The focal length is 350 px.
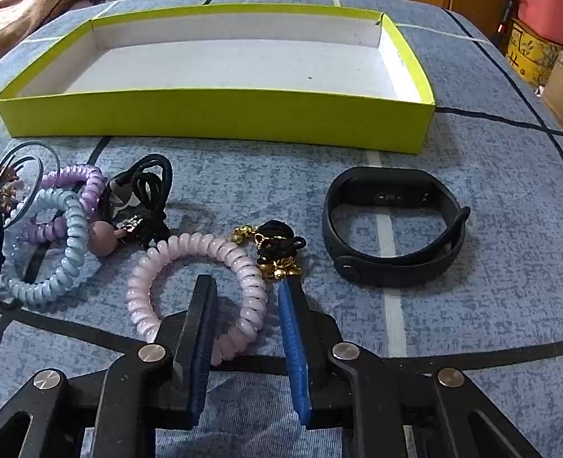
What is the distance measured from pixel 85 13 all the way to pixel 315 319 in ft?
1.67

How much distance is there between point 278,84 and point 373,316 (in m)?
0.16

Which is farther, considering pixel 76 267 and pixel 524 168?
pixel 524 168

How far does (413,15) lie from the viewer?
1.082 ft

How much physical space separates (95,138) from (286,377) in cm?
17.1

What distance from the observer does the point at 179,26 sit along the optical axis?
25.9cm

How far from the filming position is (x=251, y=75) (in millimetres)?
224

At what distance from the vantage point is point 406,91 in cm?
19.9

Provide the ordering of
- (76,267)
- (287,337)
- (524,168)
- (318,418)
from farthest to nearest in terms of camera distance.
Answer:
1. (524,168)
2. (76,267)
3. (287,337)
4. (318,418)

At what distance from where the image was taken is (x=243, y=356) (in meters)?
0.11

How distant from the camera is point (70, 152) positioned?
177 millimetres

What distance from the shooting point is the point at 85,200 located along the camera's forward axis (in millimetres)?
141

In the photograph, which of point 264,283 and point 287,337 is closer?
point 287,337

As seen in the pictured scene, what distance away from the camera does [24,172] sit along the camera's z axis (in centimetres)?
16.6

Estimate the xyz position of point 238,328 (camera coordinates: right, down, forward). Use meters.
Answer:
(-0.014, 0.034, 0.116)

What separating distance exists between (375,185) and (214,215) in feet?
0.24

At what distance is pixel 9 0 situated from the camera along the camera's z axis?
854mm

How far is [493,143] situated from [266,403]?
7.73 inches

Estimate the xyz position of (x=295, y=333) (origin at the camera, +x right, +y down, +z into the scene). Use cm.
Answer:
(0.4, 2.8, 9.0)

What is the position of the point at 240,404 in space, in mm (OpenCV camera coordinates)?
(-12, 57, 102)

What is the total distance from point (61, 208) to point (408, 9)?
42.5cm

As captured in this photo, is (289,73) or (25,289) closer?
(25,289)

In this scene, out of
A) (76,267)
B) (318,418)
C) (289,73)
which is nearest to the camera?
(318,418)
